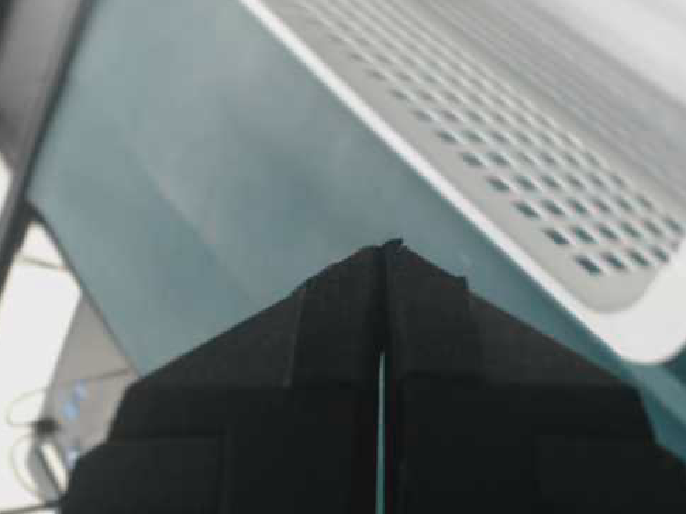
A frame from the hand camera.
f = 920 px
Taking depth into account, the surface at <350, 121> and the surface at <371, 228> are 5.8 cm apart.
From the viewpoint of this photo, the surface at <520, 145> is 35.8 cm away.
Checking the surface at <543, 99> against the surface at <371, 228>, the one with less depth is the surface at <543, 99>.
distance from the surface at <543, 99> to the surface at <233, 16> is roughly 21.9 cm
